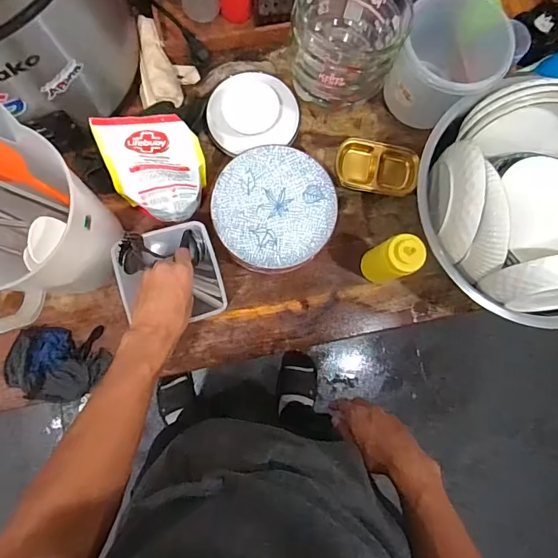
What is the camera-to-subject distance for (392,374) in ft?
4.92

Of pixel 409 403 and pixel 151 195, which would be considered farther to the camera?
pixel 409 403

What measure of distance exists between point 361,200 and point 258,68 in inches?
12.33

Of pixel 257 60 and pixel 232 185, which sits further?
pixel 257 60

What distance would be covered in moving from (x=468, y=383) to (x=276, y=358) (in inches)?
32.88

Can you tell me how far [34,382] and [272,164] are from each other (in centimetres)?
50.3

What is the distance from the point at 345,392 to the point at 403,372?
209 mm

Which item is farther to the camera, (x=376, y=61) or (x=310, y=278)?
(x=310, y=278)

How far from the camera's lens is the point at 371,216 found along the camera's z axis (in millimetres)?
782

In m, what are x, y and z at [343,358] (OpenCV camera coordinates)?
(0.218, 0.265, 1.488)

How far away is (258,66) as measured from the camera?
0.81 metres

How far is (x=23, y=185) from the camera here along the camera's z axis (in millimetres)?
587

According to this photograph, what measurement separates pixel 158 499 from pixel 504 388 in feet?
5.45

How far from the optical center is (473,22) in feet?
2.27

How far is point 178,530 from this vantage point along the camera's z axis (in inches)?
14.69

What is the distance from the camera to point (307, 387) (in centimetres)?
145.8

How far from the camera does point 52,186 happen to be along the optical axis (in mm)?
605

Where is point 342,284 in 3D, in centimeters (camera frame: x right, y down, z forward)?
(11.0, 0.8, 77.1)

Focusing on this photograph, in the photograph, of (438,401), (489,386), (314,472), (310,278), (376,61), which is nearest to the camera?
(314,472)

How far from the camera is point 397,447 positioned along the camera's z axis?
544 mm

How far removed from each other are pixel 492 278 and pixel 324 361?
0.90 m

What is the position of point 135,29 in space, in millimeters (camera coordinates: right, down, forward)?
(-245, -426, 728)

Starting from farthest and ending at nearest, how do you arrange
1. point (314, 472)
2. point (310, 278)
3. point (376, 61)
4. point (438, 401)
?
point (438, 401)
point (310, 278)
point (376, 61)
point (314, 472)
